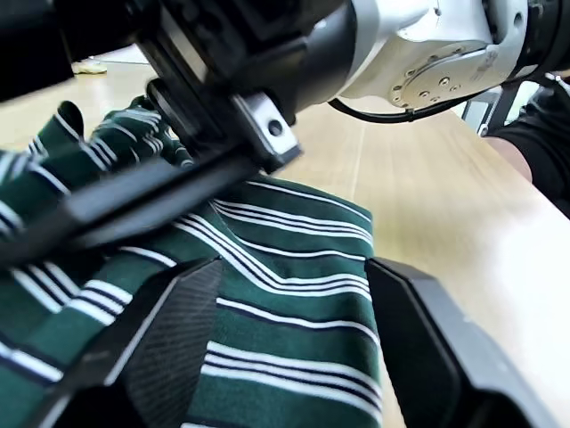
**Camera distance of the striped cloth near [294, 293]?
[A] 0.117 m [B] 0.164 m [C] 0.083 m**
[A] 0.117 m

**the depth at the spot at [464, 69]?
[A] 0.299 m [B] 0.157 m**
[B] 0.157 m

**Is the spot at [337, 182] nearer to the point the photo was taken from than the spot at [44, 303]?
[A] No [B] Yes**
[A] No

